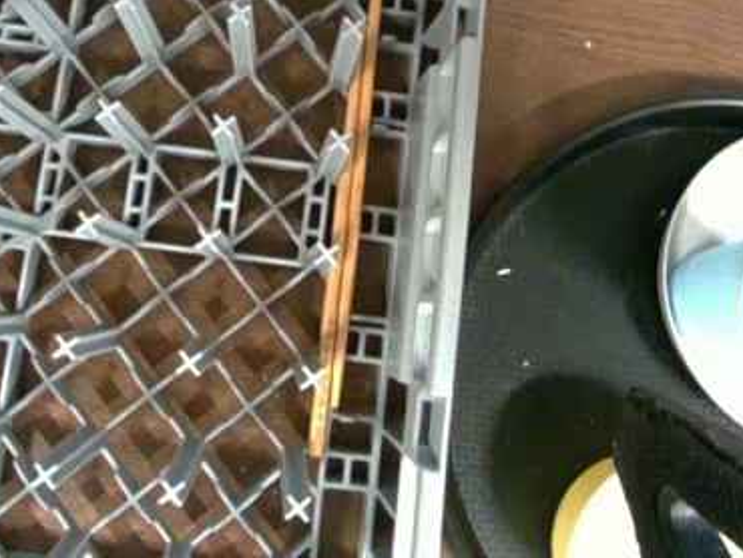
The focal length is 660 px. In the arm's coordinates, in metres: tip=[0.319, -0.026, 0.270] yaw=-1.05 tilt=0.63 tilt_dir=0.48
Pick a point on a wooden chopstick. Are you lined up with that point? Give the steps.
Wooden chopstick: at (344, 217)
Going straight down, the gripper lands at: (282, 343)
Gap right in the image ~ 0.032 m
Gap up in the image ~ 0.068 m
Image right, in the arm's axes = (cos(yaw), sin(yaw)) = (cos(-1.05), sin(-1.05)) = (0.498, -0.867)
Image up, in the arm's axes = (-sin(yaw), cos(yaw)) = (0.867, 0.498)
Move = gap right * image right + gap up * image up = 0.032 * (0.498, -0.867) + 0.068 * (0.867, 0.498) = (0.075, 0.006) m
Target = tip + move = (0.319, -0.026) + (0.075, 0.006) = (0.394, -0.020) m
Length of the move = sqrt(0.075**2 + 0.006**2) = 0.075 m
Lined up (within 0.02 m)? 0.075 >= 0.02, so no
